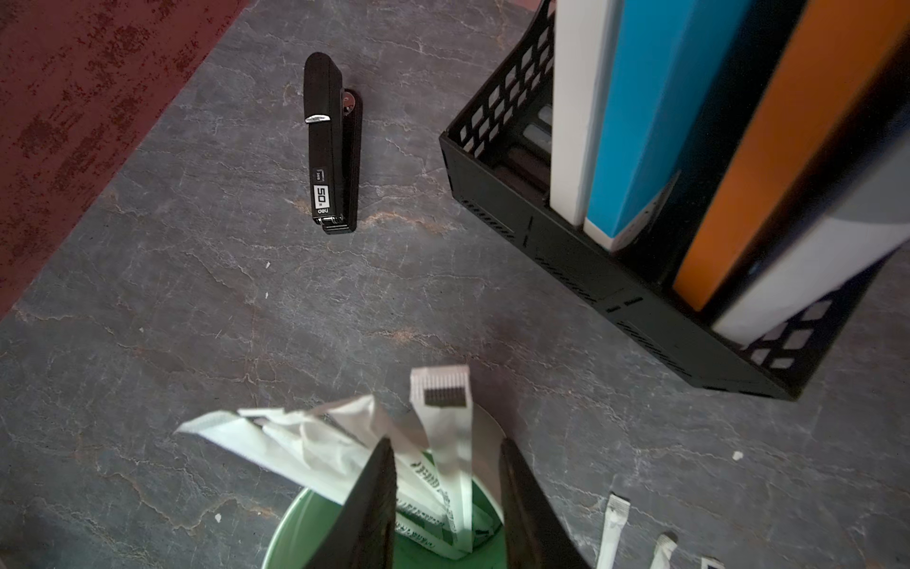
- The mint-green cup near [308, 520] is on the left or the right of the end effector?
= left
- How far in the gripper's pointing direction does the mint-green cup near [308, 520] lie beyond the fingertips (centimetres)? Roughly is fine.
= 2
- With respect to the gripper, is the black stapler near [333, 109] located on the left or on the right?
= left
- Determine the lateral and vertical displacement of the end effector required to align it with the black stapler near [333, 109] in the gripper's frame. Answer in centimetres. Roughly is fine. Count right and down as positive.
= [-11, -9]
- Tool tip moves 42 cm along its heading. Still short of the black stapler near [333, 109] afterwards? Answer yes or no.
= no
